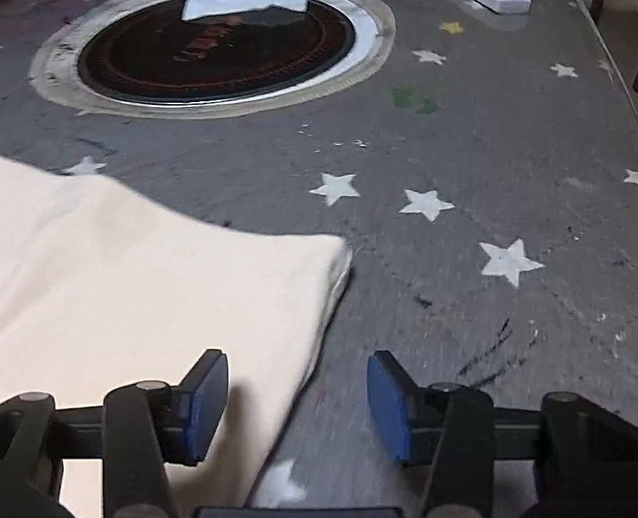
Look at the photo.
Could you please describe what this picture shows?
A gripper with blue pads is positioned over a cream cloth on a dark grey surface decorated with stars, with a round black inset behind it.

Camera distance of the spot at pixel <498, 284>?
23.1 cm.

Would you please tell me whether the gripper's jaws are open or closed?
The gripper's jaws are open.

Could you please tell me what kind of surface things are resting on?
A worn grey surface with painted stars.

